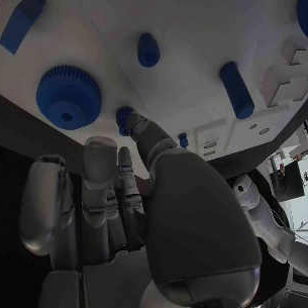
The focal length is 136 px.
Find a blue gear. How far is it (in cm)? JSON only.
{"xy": [67, 97], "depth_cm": 9.0}
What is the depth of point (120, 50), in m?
0.074
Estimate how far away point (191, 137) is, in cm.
22.4
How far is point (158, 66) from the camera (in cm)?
8.9
